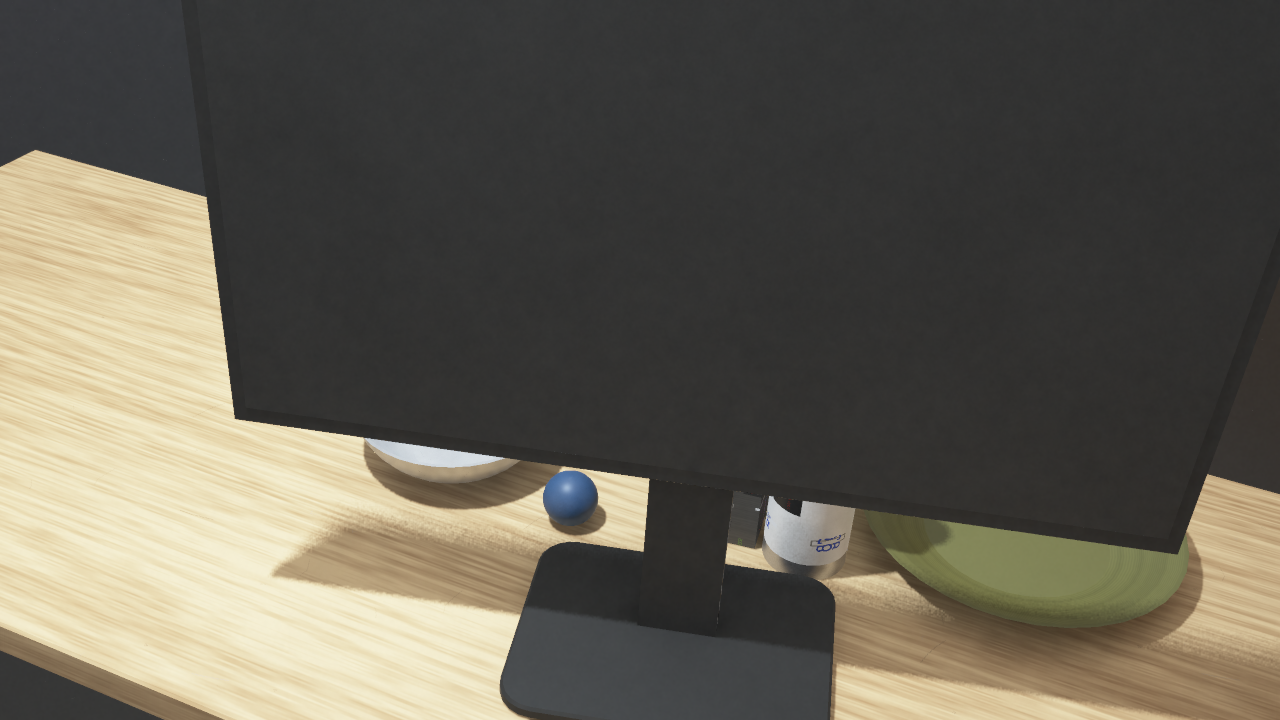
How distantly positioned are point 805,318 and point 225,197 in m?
0.349

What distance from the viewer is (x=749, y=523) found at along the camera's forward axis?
1.029m

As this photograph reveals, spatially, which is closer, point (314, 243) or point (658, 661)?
point (314, 243)

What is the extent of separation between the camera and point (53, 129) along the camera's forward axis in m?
3.104

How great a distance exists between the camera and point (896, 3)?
26.77 inches

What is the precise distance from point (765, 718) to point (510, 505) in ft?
0.933

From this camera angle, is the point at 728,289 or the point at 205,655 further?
the point at 205,655

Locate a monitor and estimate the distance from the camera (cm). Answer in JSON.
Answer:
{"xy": [749, 279], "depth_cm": 77.8}

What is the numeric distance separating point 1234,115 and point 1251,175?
0.117ft

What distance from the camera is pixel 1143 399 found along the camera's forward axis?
0.780 metres

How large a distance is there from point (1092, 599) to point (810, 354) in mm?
361

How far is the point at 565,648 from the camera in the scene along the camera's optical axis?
3.046 feet

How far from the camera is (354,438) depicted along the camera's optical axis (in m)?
1.127

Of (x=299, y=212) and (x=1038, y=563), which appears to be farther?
(x=1038, y=563)

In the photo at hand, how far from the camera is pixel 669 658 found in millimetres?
926

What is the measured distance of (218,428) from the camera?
1128 millimetres

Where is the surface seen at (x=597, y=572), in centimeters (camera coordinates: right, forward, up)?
(-3.1, 99.4, -15.6)

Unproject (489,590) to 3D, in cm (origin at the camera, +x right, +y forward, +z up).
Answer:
(-10.9, 98.6, -16.8)
